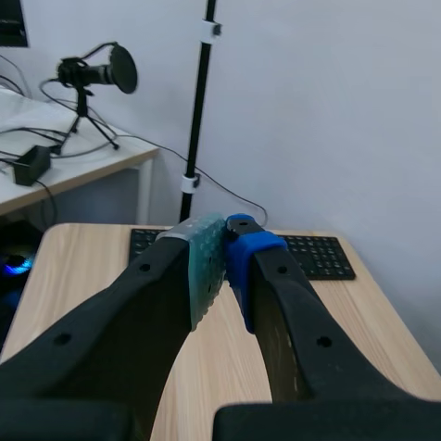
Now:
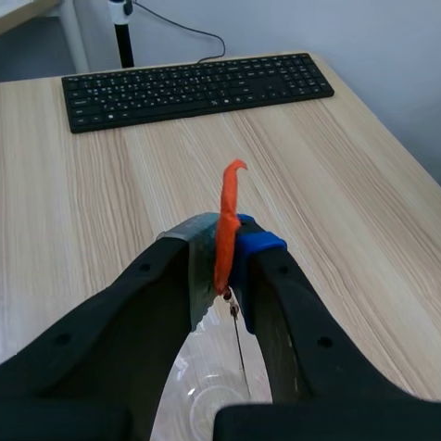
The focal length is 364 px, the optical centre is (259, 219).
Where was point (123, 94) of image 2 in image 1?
hidden
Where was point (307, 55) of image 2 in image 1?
[336, 239]
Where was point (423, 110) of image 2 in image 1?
[437, 302]
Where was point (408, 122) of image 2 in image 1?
[422, 310]
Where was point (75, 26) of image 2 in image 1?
[148, 179]
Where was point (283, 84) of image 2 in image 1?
[312, 263]
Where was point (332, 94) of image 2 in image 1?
[353, 278]
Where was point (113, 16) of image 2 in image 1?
[183, 185]
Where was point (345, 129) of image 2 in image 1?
[362, 313]
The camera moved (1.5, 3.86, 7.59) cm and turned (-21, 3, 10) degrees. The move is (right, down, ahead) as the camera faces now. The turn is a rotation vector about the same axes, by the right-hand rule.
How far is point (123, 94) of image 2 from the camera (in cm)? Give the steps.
Match in image 1: hidden, so can't triangulate
Depth ≈ 52.2 cm
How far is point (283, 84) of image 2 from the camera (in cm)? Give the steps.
Match in image 1: (312, 263)
Lens distortion: small
With the camera's turn undone = (312, 263) rotated by (21, -3, -10) degrees = (289, 120)
Parallax in y = 120 − 84 = 36 px
Pixels from centre = 120 − 219 = -99 px
Depth = (focal length × move down − pixels from centre × move ahead) / parallax = (364 × 3.86 − (-99) × 7.59) / 36 = (1405.04 − (-751.41)) / 36 = 2156.45 / 36 = 59.9 cm
